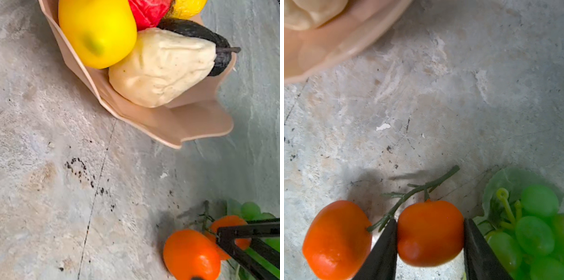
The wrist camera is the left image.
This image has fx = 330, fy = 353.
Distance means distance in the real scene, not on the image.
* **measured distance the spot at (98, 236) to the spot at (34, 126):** 10 centimeters.
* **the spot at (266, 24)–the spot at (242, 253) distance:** 55 centimeters.
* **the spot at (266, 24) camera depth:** 75 centimeters.
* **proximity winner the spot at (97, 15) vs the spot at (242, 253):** The spot at (97, 15).
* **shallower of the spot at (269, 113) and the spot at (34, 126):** The spot at (34, 126).
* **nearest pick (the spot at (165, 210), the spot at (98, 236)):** The spot at (98, 236).
